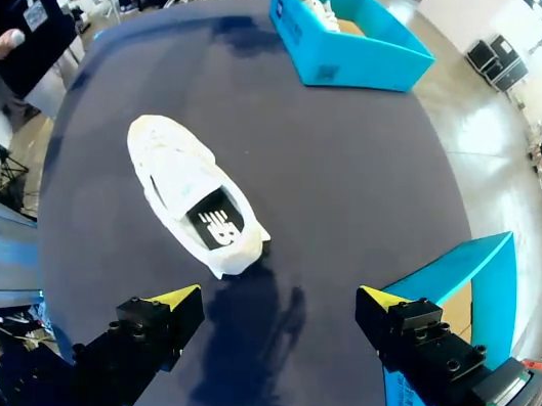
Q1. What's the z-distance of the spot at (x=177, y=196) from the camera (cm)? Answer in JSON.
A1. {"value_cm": 22}

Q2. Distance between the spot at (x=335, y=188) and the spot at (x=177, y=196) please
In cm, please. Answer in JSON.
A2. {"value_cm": 24}

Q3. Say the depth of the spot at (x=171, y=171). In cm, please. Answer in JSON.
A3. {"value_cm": 22}

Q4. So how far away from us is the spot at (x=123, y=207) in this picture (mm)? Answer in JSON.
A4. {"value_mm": 294}

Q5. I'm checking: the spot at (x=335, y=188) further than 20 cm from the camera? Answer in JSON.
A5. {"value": true}

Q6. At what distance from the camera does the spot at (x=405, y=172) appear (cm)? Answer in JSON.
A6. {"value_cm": 36}

